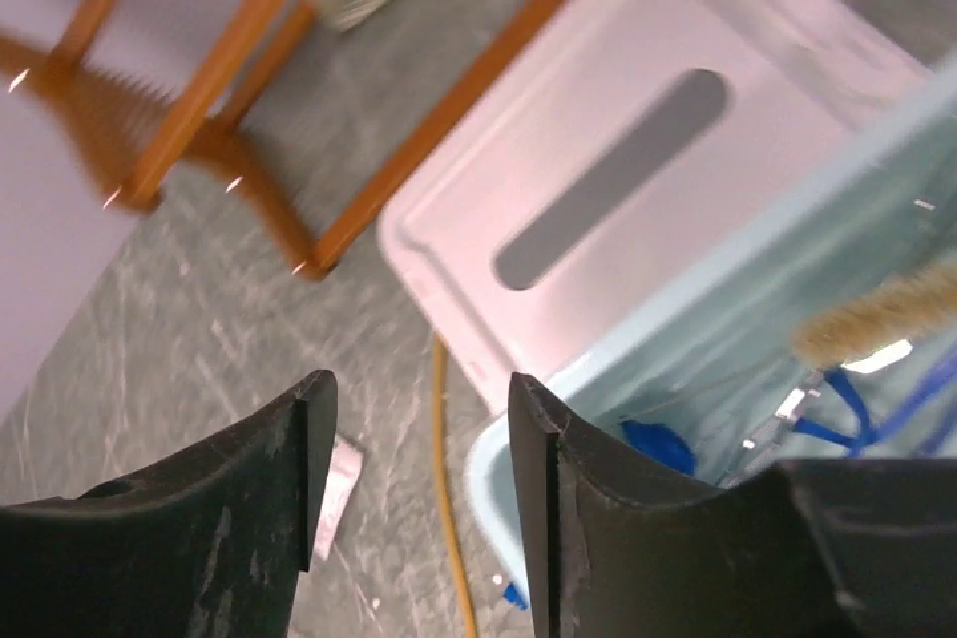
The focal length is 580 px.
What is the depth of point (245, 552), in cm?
8.5
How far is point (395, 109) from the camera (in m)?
0.438
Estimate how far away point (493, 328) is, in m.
0.381
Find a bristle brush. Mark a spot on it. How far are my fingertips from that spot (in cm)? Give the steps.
Where the fingertips would meet: pixel (421, 389), depth ≈ 14.9 cm
Bristle brush: pixel (924, 302), depth ≈ 24.3 cm
Forward = object depth - fingertip depth = 24.3 - 14.9 = 9.4 cm
Right of the fingertips ≈ 21.0 cm
Down from the fingertips ≈ -2.5 cm
Distance = sqrt(forward^2 + right^2 + down^2) = sqrt(9.4^2 + 21.0^2 + (-2.5)^2) = 23.1 cm
